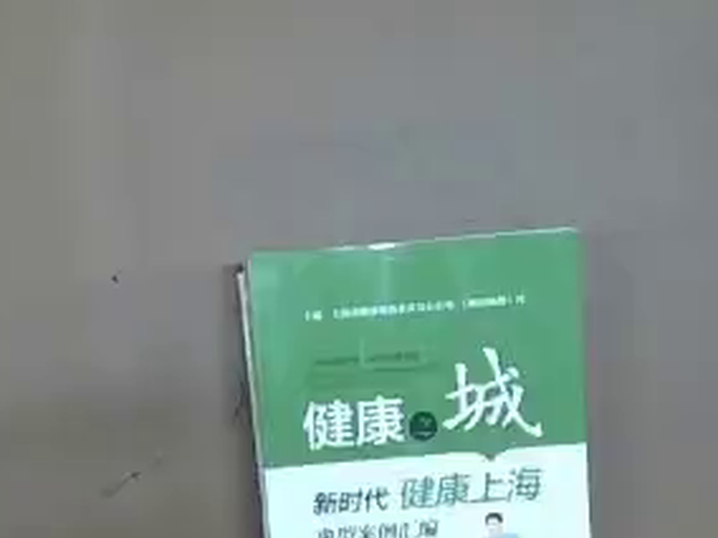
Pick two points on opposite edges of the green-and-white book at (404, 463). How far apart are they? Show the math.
True span ≈ 17.6 cm
Endpoints: (257, 472), (588, 453)
Span in pixels = √((588 - 257)² + (472 - 453)²) = 332 px
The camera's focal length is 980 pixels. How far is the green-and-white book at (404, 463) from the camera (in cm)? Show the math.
Distance from the camera = focal length · true span / span in pixels = 980 · 17.6 / 332 = 52.0 cm
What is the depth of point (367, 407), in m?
0.516
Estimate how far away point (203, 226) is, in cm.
54.8
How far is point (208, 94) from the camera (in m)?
0.541
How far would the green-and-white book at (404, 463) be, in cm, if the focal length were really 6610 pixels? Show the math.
Distance from the camera = focal length · true span / span in pixels = 6610 · 17.6 / 332 = 350.4 cm
